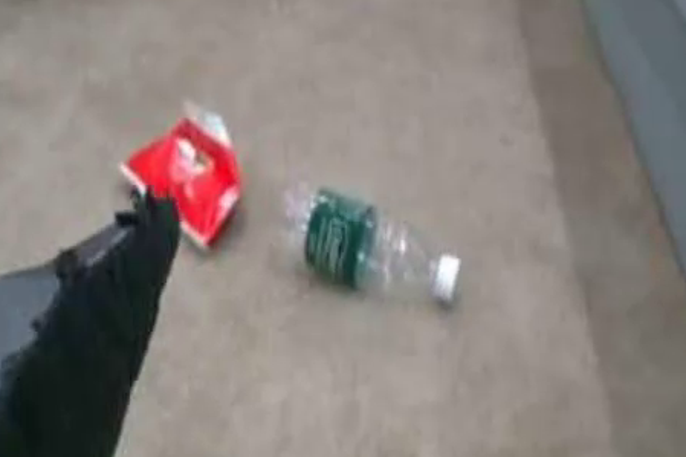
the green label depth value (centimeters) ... 70.2
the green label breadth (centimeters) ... 6.1
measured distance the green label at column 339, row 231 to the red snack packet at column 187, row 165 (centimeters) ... 20.0
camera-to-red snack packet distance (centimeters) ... 78.9
